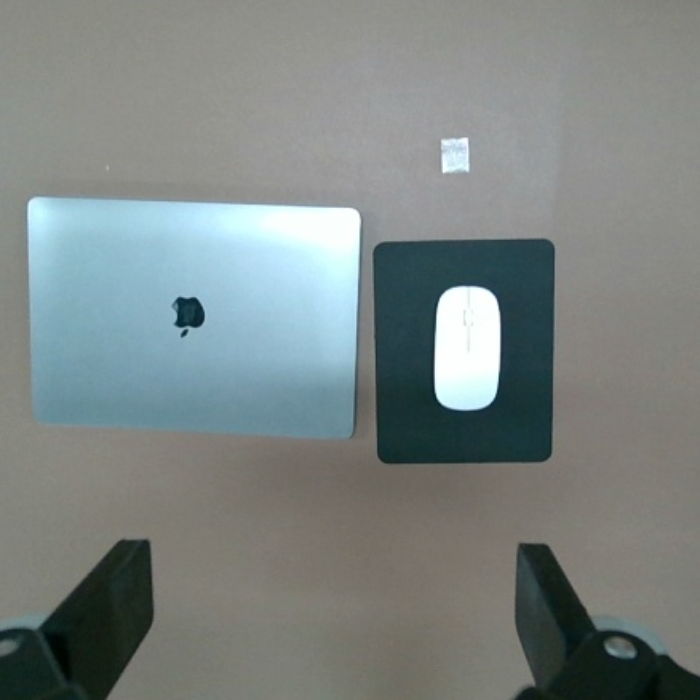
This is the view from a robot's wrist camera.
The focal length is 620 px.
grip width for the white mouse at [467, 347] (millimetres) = 59
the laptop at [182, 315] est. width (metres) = 0.21
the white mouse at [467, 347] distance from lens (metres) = 0.57
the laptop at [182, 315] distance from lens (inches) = 22
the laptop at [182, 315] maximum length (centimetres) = 30
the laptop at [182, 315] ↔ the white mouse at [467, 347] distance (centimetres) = 26
